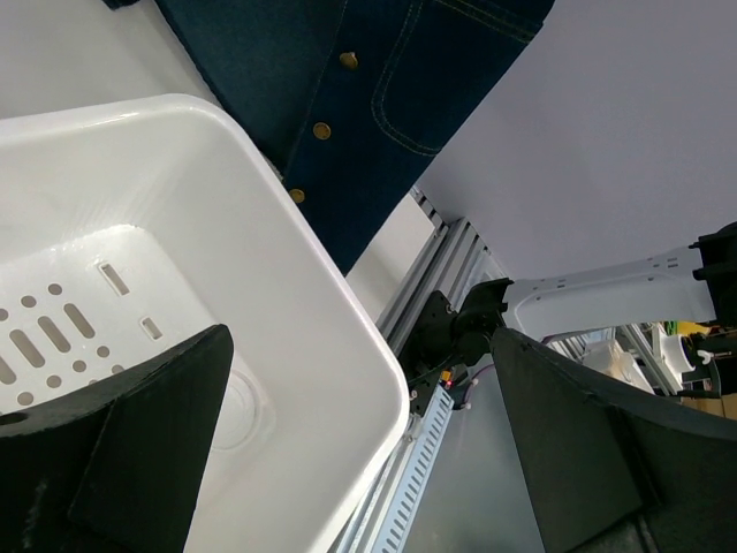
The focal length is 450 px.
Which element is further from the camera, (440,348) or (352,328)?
(440,348)

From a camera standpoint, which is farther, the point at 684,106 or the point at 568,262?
the point at 568,262

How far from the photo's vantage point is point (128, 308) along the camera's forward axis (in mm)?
357

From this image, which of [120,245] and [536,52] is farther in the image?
[536,52]

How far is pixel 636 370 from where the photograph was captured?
1.005 meters

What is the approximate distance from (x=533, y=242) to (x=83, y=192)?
2.343 feet

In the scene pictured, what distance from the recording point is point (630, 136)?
644 mm

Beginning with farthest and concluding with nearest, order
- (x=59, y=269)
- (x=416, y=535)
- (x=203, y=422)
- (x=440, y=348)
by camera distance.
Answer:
(x=440, y=348)
(x=416, y=535)
(x=59, y=269)
(x=203, y=422)

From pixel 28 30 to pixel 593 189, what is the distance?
0.740 m

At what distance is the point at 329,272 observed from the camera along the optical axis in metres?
0.325

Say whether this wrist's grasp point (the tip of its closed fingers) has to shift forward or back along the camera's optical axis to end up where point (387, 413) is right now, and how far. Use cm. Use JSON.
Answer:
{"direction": "forward", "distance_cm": 18.3}

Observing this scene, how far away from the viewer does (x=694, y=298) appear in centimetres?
39.8

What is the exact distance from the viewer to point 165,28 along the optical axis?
510 millimetres

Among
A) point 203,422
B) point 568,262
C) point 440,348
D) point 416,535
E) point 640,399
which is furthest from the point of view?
point 568,262

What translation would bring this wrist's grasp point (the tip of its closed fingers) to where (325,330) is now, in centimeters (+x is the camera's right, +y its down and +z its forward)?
(-3.3, 1.9, 19.6)

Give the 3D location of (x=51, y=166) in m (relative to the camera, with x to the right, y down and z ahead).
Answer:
(-0.178, -0.064, 0.247)

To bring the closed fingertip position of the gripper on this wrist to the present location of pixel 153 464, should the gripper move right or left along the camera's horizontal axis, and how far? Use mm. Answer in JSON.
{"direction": "left", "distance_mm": 44}

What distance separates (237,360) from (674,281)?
1.316 ft

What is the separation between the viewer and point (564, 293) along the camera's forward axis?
1.526 ft

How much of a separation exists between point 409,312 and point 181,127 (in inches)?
16.42

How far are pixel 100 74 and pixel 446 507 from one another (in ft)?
2.030

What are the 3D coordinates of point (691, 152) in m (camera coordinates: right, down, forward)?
(0.453, -0.180, 0.625)

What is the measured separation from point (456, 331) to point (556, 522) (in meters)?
0.456

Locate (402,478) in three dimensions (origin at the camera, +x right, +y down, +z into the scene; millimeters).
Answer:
(38, 233, 526)

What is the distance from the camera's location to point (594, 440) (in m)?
0.085

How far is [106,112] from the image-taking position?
0.250 m

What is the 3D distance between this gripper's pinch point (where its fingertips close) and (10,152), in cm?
20.4
